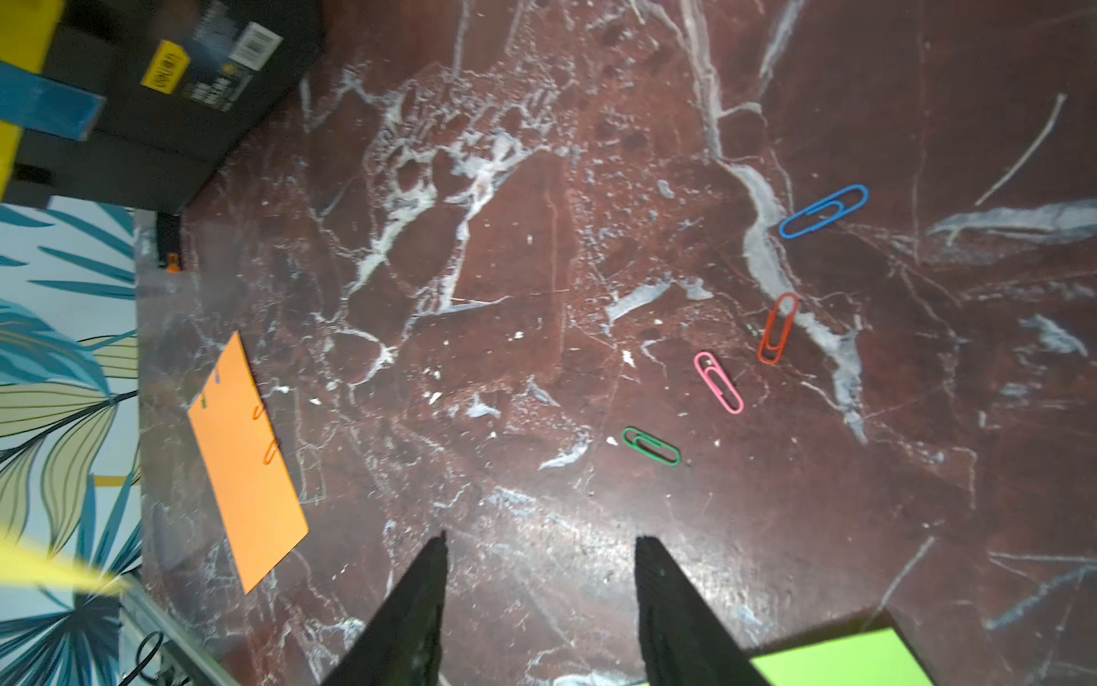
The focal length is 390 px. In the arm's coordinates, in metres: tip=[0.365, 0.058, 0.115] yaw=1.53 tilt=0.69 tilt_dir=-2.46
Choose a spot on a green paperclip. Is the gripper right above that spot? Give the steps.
Green paperclip: pixel (649, 439)
Where the gripper would land: (646, 458)
Error right in the image: about 0.002 m
Error up in the image: about 0.009 m
Image right, in the arm's axes = (cos(yaw), sin(yaw)) = (cos(1.53), sin(1.53)) = (0.041, 0.999)
Image up, in the arm's axes = (-sin(yaw), cos(yaw)) = (-0.999, 0.041)
Move = error right * image right + error up * image up = 0.002 * (0.041, 0.999) + 0.009 * (-0.999, 0.041) = (-0.009, 0.002) m
New position = tip + move = (0.365, 0.058) + (-0.009, 0.002) = (0.356, 0.060) m
Distance to move = sqrt((-0.009)^2 + 0.002^2) = 0.009 m
Lined up (within 0.02 m)? 0.009 < 0.02, so yes
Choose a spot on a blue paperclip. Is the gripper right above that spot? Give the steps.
Blue paperclip: pixel (828, 201)
Where the gripper would land: (646, 458)
Error right in the image: about 0.073 m
Error up in the image: about 0.102 m
Image right, in the arm's axes = (cos(yaw), sin(yaw)) = (cos(1.53), sin(1.53)) = (0.041, 0.999)
Image up, in the arm's axes = (-sin(yaw), cos(yaw)) = (-0.999, 0.041)
Move = error right * image right + error up * image up = 0.073 * (0.041, 0.999) + 0.102 * (-0.999, 0.041) = (-0.099, 0.077) m
New position = tip + move = (0.365, 0.058) + (-0.099, 0.077) = (0.266, 0.135) m
Distance to move = sqrt((-0.099)^2 + 0.077^2) = 0.125 m
Lined up (within 0.02 m)? 0.125 >= 0.02, so no
